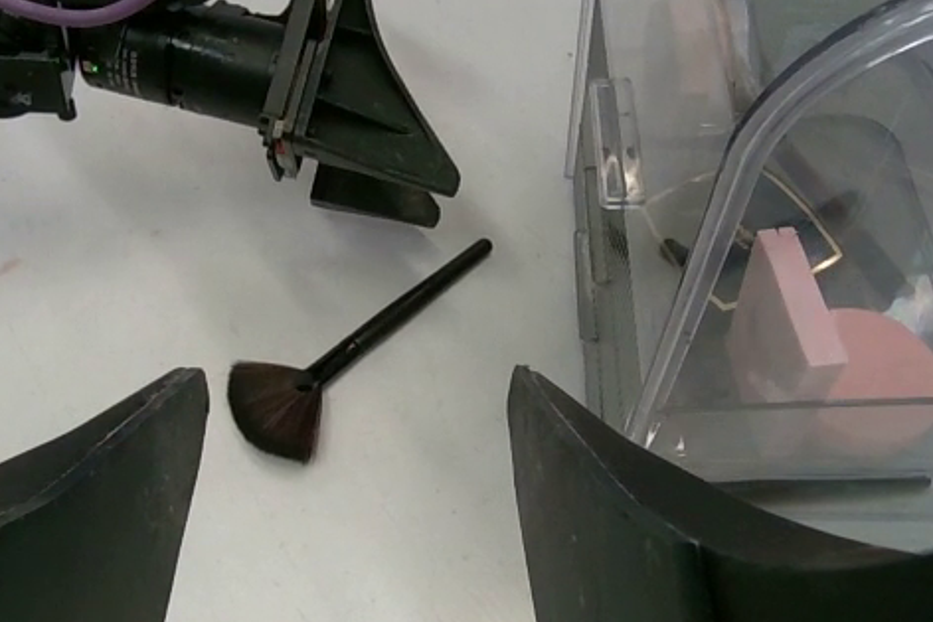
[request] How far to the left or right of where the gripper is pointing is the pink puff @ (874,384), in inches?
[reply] 7.4 to the right
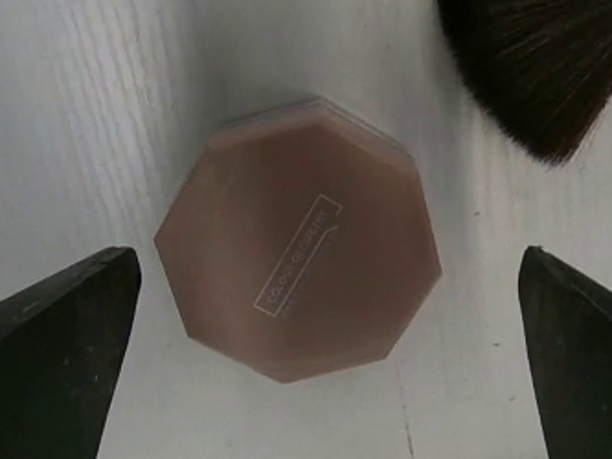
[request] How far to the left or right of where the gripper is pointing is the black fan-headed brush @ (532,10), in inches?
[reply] 1.9 to the right
